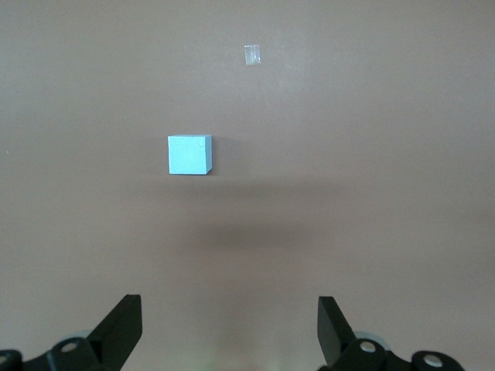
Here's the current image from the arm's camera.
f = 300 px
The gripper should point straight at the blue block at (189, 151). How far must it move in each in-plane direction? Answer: 8.4 centimetres left and 9.4 centimetres up
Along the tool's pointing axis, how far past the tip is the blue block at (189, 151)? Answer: 31.3 centimetres
